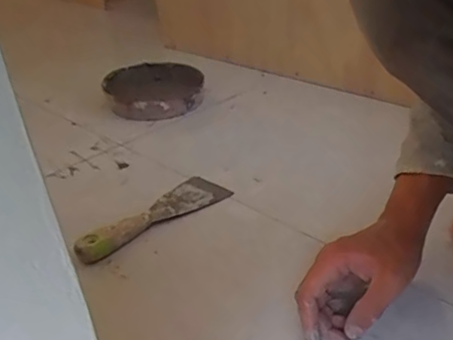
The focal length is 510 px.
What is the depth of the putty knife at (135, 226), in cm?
60.6
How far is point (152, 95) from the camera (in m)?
0.87
